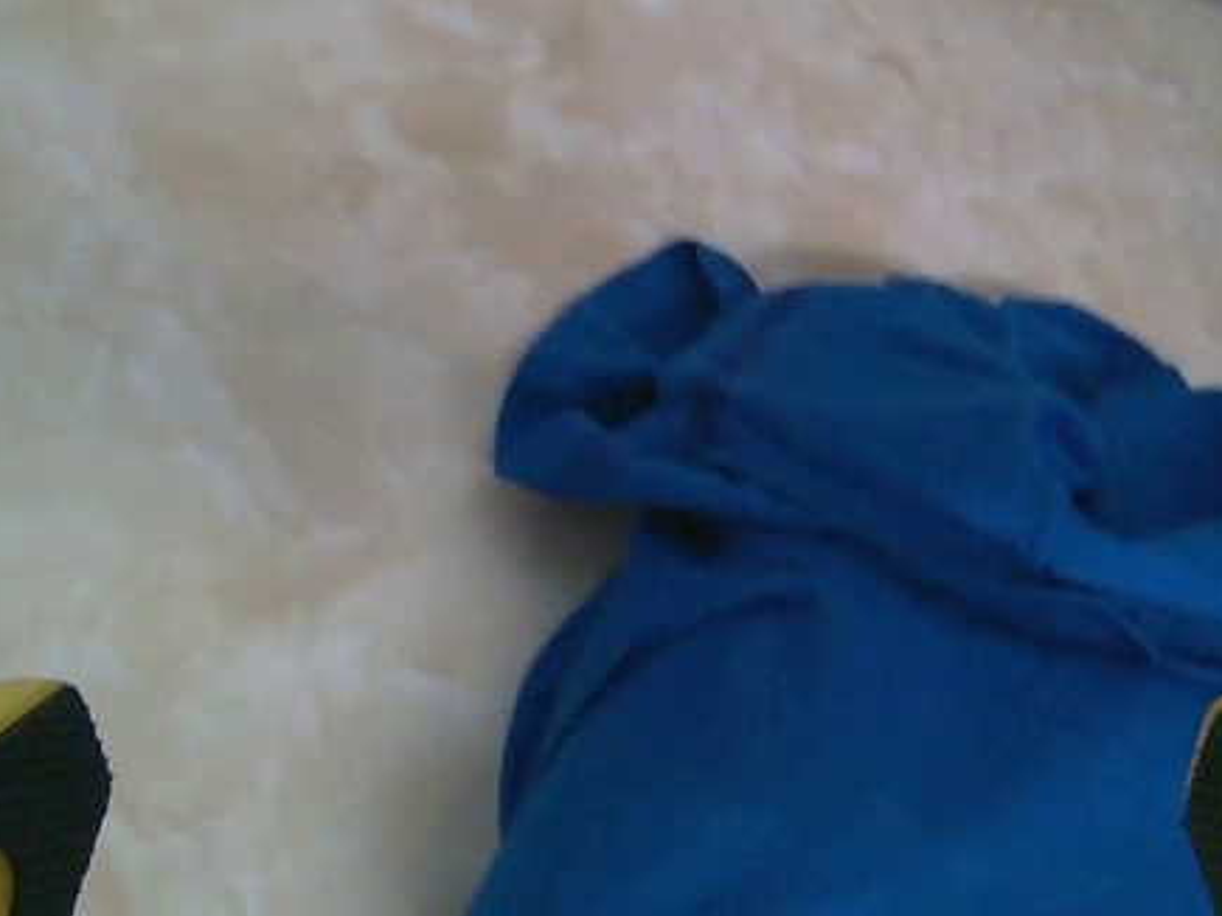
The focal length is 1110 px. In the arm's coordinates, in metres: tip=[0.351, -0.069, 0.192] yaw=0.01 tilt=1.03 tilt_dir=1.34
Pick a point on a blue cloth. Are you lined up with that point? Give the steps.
Blue cloth: at (855, 751)
Where the gripper would land if lowered straight down: (326, 886)
Gap right in the picture ≈ 0.083 m
Gap up in the picture ≈ 0.022 m
Picture right, in the arm's axes = (cos(yaw), sin(yaw)) = (cos(0.01), sin(0.01)) = (1.000, 0.010)
Picture up, in the arm's axes = (-sin(yaw), cos(yaw)) = (-0.010, 1.000)
Move = gap right * picture right + gap up * picture up = 0.083 * (1.000, 0.010) + 0.022 * (-0.010, 1.000) = (0.083, 0.023) m
New position = tip + move = (0.351, -0.069) + (0.083, 0.023) = (0.434, -0.046) m
Length of the move = sqrt(0.083^2 + 0.023^2) = 0.086 m
Lined up (within 0.02 m)? 0.086 >= 0.02, so no
